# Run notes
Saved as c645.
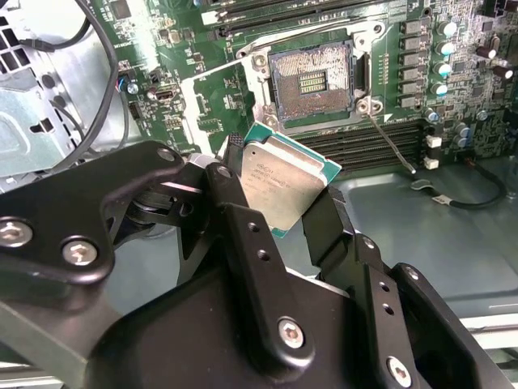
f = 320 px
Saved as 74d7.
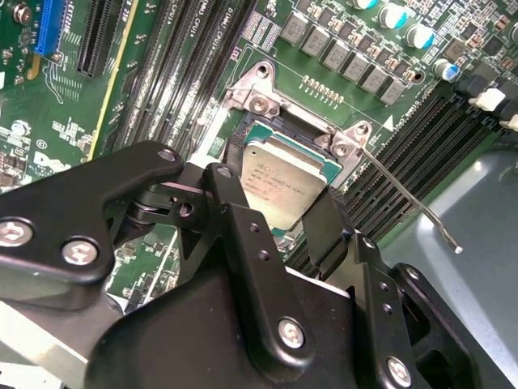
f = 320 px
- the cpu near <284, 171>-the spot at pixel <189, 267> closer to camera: spot at pixel <189, 267>
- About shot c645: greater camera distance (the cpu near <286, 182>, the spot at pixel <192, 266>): cpu near <286, 182>
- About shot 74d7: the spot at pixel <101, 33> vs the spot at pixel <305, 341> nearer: spot at pixel <305, 341>
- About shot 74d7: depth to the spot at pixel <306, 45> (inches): 5.1
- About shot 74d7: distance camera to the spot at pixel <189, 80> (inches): 5.7
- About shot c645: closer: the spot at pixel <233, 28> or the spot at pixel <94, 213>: spot at pixel <94, 213>
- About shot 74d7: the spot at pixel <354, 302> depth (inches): 3.7
